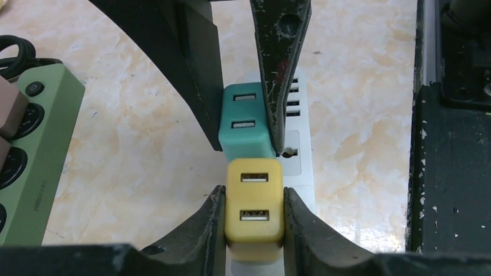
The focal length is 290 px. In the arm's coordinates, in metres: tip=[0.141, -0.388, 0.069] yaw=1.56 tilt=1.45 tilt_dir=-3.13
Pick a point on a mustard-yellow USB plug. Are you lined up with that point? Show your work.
Mustard-yellow USB plug: pixel (254, 186)
Where the gripper would land if it went straight down: (256, 193)
Error right in the picture: about 0.003 m
Error up in the picture: about -0.006 m, after correcting for the viewing angle (in raw pixels, the point is above the landing spot)
Picture right, in the arm's axes = (cos(yaw), sin(yaw)) = (cos(1.56), sin(1.56)) = (0.011, 1.000)
Picture up, in the arm's axes = (-sin(yaw), cos(yaw)) = (-1.000, 0.011)
Move = error right * picture right + error up * picture up = 0.003 * (0.011, 1.000) + (-0.006) * (-1.000, 0.011) = (0.006, 0.003) m
Target = tip + move = (0.141, -0.388) + (0.006, 0.003) = (0.147, -0.385) m
Length of the move = sqrt(0.006^2 + 0.003^2) = 0.007 m
Lined up (within 0.02 m)? 0.007 < 0.02, so yes
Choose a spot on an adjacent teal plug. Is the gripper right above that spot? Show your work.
Adjacent teal plug: pixel (244, 132)
Where the gripper would land if it went straight down: (256, 193)
Error right in the picture: about -0.002 m
Error up in the picture: about 0.024 m
Picture right, in the arm's axes = (cos(yaw), sin(yaw)) = (cos(1.56), sin(1.56)) = (0.011, 1.000)
Picture up, in the arm's axes = (-sin(yaw), cos(yaw)) = (-1.000, 0.011)
Move = error right * picture right + error up * picture up = -0.002 * (0.011, 1.000) + 0.024 * (-1.000, 0.011) = (-0.024, -0.002) m
Target = tip + move = (0.141, -0.388) + (-0.024, -0.002) = (0.117, -0.390) m
Length of the move = sqrt((-0.024)^2 + (-0.002)^2) = 0.024 m
Lined up (within 0.02 m)? 0.024 >= 0.02, so no
